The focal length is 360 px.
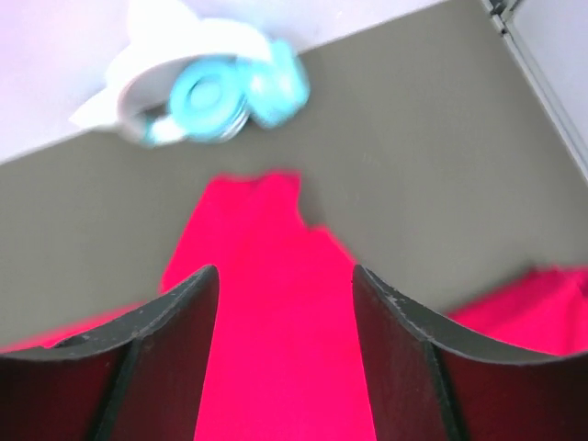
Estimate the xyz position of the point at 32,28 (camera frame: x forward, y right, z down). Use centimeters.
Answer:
(26.0, -19.1, -14.2)

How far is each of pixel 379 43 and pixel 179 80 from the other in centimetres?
23.6

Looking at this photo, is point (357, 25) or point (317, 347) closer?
point (317, 347)

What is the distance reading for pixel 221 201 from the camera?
0.39m

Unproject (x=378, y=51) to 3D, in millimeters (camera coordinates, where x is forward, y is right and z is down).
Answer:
(421, 99, -202)

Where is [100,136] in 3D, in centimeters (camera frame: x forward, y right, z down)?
(40.8, -22.1, -10.0)

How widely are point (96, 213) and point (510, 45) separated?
0.52 metres

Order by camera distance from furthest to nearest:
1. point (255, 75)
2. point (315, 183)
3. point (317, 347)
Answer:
point (315, 183) → point (317, 347) → point (255, 75)

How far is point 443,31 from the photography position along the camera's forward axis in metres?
0.43

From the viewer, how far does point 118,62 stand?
27.9cm

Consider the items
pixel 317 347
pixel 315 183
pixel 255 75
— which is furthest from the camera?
pixel 315 183

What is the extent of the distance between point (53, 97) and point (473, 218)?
0.43 meters

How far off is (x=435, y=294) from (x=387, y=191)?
0.12 m

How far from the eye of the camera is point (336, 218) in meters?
0.39

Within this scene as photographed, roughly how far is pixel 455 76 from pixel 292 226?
259 millimetres

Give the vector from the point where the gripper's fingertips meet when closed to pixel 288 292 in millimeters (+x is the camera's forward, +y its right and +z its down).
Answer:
(217, -1, 50)

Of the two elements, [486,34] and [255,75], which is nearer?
[255,75]

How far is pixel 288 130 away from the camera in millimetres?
406

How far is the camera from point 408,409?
0.262 ft

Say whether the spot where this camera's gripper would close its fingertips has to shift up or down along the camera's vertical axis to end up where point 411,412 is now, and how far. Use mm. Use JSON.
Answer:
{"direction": "down", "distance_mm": 21}

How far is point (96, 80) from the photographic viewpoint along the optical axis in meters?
0.33

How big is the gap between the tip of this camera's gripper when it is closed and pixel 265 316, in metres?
0.23

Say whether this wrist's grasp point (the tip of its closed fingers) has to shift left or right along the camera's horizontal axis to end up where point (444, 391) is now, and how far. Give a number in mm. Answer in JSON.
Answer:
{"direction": "right", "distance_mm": 30}

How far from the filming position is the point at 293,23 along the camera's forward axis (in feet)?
1.20

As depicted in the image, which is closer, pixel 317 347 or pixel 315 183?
pixel 317 347

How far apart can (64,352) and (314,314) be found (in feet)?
1.03

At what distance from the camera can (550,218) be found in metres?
0.38
